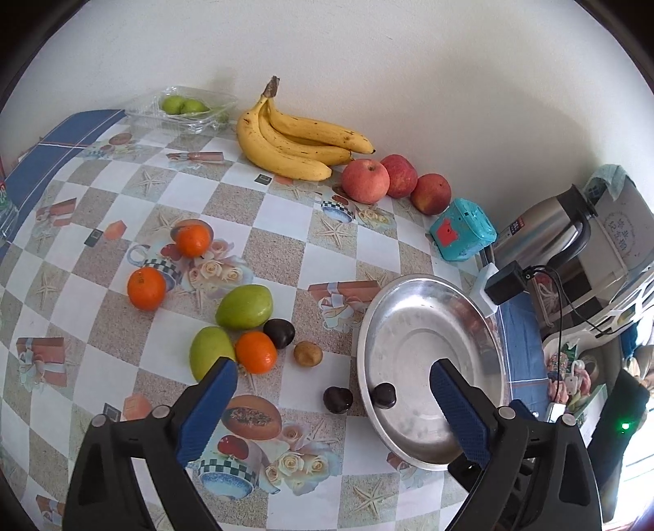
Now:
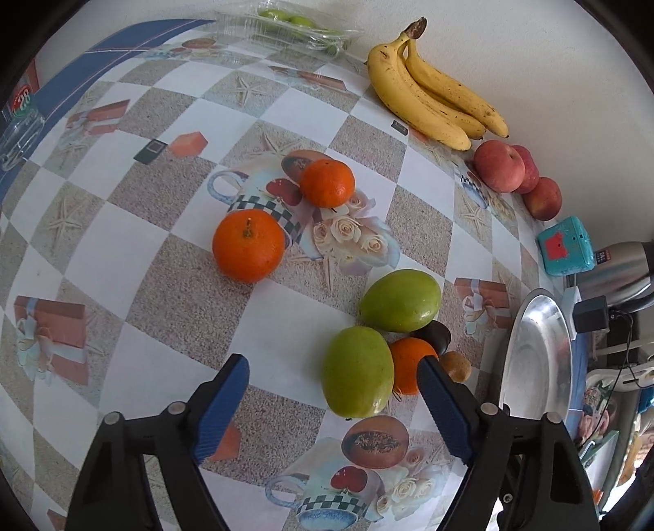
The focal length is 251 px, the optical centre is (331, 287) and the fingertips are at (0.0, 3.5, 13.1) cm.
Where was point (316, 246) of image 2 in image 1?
[191, 283]
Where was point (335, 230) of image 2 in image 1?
[204, 271]
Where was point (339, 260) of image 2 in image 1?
[206, 290]
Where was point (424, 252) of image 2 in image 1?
[275, 272]
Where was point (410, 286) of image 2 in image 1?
[239, 295]
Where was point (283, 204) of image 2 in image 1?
[171, 261]
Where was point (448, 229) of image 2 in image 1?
[300, 249]
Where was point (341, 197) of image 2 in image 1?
[200, 248]
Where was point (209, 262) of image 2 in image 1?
[130, 303]
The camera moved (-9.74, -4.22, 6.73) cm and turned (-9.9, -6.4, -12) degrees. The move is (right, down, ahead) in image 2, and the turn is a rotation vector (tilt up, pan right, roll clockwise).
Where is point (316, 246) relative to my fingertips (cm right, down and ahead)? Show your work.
Match in image 1: (191, 283)
Lens distortion: too large to triangulate
Depth by eye: about 16.5 cm
Right of the camera = (x - centre x) * depth / focal length = (316 - 331) * 16.5 / 251 = -1.0 cm
Down from the camera = (y - centre y) * depth / focal length = (246 - 287) * 16.5 / 251 = -2.7 cm
From the fingertips = (right, down, depth) - fingertips = (-1.0, -2.7, 16.5) - (0.0, 3.5, 13.1) = (-1.0, -6.2, 3.4) cm
Between the fingers? no
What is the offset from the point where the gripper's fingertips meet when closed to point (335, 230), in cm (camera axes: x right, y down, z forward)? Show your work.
Match in image 1: (204, 271)
Lens distortion: too large to triangulate
Depth by eye: about 17.2 cm
Right of the camera = (x - centre x) * depth / focal length = (335 - 331) * 17.2 / 251 = 0.3 cm
Down from the camera = (y - centre y) * depth / focal length = (230 - 287) * 17.2 / 251 = -3.9 cm
From the fingertips = (right, down, depth) - fingertips = (0.3, -3.9, 17.2) - (0.0, 3.5, 13.1) = (0.3, -7.4, 4.1) cm
Between the fingers? no
